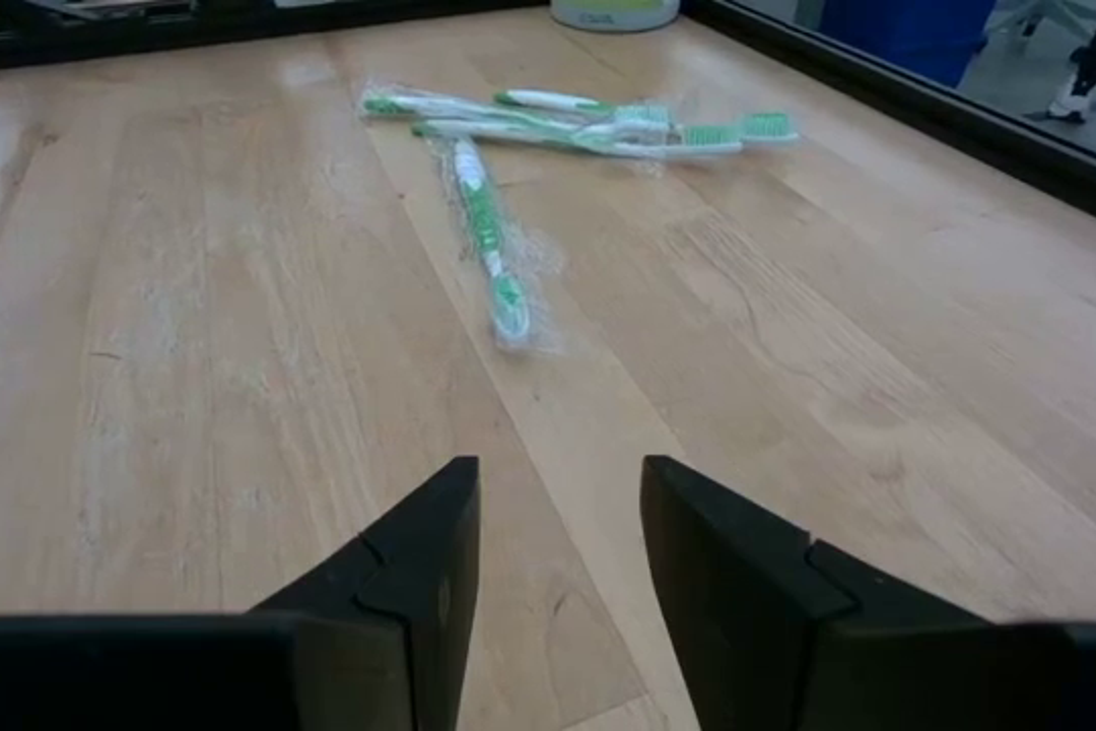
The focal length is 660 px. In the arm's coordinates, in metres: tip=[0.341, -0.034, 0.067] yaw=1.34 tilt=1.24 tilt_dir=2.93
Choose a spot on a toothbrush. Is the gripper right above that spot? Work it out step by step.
Toothbrush: at (508, 305)
Where the gripper would land: (556, 681)
Error right in the picture ~ -0.009 m
Error up in the picture ~ 0.140 m
Picture right, in the arm's axes = (cos(yaw), sin(yaw)) = (cos(1.34), sin(1.34)) = (0.229, 0.973)
Picture up, in the arm's axes = (-sin(yaw), cos(yaw)) = (-0.973, 0.229)
Move = error right * picture right + error up * picture up = -0.009 * (0.229, 0.973) + 0.140 * (-0.973, 0.229) = (-0.138, 0.023) m
Target = tip + move = (0.341, -0.034) + (-0.138, 0.023) = (0.203, -0.011) m
Length of the move = sqrt((-0.138)**2 + 0.023**2) = 0.140 m
Lined up (within 0.02 m)? 0.140 >= 0.02, so no
